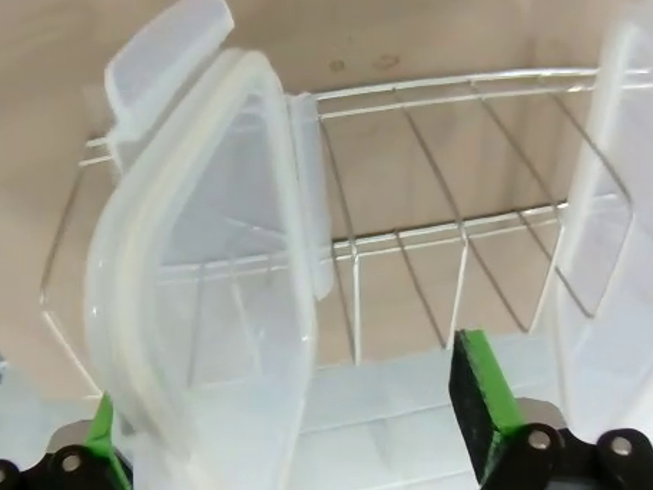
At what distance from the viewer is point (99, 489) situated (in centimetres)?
8.5

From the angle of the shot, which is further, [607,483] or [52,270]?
[52,270]

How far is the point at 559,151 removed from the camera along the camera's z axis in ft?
0.84

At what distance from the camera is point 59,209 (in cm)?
25.6

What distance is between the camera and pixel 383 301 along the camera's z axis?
320 millimetres

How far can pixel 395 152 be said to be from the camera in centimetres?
25.2

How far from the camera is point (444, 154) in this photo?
25.5 centimetres

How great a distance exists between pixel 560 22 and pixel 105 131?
8.72 inches

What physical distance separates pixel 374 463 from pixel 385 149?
1.23 m

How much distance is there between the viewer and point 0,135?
0.731ft

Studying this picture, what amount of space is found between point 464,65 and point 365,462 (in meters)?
1.27

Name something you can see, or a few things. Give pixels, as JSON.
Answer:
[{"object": "clear lid", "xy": [218, 288]}]

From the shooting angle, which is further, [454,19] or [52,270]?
[52,270]

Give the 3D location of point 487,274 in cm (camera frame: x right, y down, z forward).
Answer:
(9.9, 1.8, 31.0)

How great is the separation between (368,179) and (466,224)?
0.217 ft

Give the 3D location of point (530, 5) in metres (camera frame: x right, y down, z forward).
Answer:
(0.092, -0.108, 0.206)

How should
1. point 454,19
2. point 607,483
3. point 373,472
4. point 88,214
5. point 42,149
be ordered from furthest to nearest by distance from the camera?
1. point 373,472
2. point 88,214
3. point 42,149
4. point 454,19
5. point 607,483

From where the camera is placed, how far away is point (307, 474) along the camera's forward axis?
51.51 inches
